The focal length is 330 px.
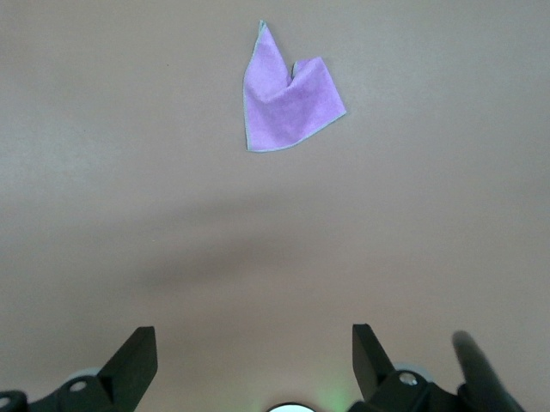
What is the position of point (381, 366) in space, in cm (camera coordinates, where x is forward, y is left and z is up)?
(11.4, -3.6, -5.5)

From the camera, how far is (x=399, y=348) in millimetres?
668

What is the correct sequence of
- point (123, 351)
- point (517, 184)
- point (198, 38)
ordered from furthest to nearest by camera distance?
1. point (517, 184)
2. point (198, 38)
3. point (123, 351)

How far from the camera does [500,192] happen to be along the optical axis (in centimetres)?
60.4

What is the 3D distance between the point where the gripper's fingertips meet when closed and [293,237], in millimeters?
462

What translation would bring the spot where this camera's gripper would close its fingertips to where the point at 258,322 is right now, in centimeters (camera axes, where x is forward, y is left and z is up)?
(49.4, 2.7, -16.8)

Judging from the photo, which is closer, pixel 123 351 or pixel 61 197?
pixel 123 351

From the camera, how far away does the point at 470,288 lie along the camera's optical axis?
64.2 cm

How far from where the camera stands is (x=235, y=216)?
61.7cm

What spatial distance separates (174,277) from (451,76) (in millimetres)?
620

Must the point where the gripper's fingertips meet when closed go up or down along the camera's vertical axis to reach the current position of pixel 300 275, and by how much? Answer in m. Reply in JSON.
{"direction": "down", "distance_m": 0.070}

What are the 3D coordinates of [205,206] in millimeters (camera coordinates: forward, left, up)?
(613, 131, 2)

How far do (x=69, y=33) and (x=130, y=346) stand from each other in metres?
0.626

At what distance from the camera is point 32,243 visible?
626mm

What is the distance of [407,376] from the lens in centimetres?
10.3

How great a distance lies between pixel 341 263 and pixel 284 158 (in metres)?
0.226

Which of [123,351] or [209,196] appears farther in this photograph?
[209,196]

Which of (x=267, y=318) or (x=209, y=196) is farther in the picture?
(x=267, y=318)

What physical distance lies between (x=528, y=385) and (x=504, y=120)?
54.4 centimetres

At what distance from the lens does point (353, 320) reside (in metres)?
0.657

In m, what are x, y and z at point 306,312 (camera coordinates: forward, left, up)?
(0.654, -0.057, -0.208)

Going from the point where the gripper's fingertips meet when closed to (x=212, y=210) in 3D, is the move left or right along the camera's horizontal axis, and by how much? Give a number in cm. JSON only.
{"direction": "left", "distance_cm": 10.8}

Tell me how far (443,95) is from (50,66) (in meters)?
0.681

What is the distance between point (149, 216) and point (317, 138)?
33.9 centimetres

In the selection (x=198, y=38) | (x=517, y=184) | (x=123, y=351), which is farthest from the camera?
(x=517, y=184)

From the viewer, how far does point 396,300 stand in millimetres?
648

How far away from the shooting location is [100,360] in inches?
26.49
